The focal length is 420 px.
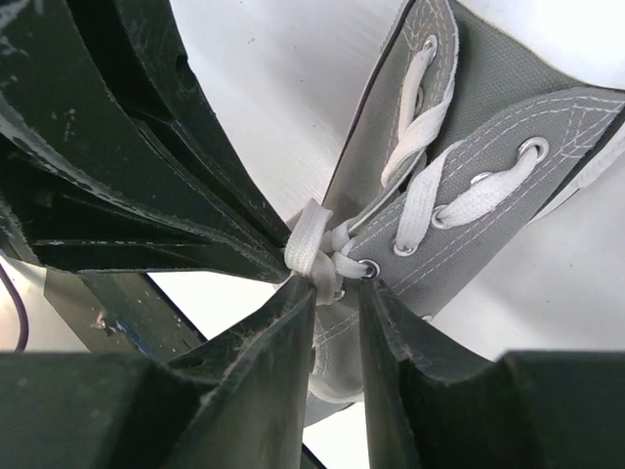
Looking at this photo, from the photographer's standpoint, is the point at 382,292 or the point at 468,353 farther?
the point at 382,292

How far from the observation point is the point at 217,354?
81 millimetres

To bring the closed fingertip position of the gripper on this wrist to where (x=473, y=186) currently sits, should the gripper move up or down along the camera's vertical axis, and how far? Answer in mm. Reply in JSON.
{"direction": "up", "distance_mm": 33}

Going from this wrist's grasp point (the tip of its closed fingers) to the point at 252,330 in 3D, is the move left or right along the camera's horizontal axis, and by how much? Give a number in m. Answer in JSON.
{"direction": "left", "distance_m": 0.022}

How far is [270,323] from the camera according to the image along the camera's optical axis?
0.326 ft

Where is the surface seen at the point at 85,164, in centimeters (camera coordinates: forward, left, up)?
(8.3, 4.3, 1.3)

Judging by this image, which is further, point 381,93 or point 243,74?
point 243,74

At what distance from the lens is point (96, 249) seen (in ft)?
0.450

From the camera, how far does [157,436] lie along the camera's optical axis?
0.040 m

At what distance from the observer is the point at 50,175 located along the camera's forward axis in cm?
11.0

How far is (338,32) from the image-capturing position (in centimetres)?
19.2

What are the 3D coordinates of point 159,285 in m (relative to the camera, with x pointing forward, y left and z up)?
(0.324, 0.114, -0.038)

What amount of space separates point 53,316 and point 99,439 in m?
0.476

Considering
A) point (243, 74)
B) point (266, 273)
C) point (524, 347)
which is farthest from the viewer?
point (243, 74)

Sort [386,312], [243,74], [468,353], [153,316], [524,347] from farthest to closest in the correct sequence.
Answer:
[153,316]
[243,74]
[524,347]
[386,312]
[468,353]

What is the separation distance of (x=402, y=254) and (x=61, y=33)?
4.34 inches

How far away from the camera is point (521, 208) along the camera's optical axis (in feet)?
0.429

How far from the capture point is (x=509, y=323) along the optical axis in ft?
0.602

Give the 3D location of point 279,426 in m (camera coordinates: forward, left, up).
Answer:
(0.090, 0.007, -0.041)

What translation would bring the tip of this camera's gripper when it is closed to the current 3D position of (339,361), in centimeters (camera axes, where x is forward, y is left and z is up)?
(2.0, -0.3, -3.3)

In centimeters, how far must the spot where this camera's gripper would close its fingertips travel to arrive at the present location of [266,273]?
2.5

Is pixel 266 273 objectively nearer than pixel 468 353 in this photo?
No

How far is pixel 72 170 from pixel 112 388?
6.2 cm

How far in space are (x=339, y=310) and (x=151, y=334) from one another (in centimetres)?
23.9

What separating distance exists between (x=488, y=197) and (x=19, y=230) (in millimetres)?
131

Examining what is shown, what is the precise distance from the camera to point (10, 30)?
61 mm

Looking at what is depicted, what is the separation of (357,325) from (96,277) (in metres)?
0.288
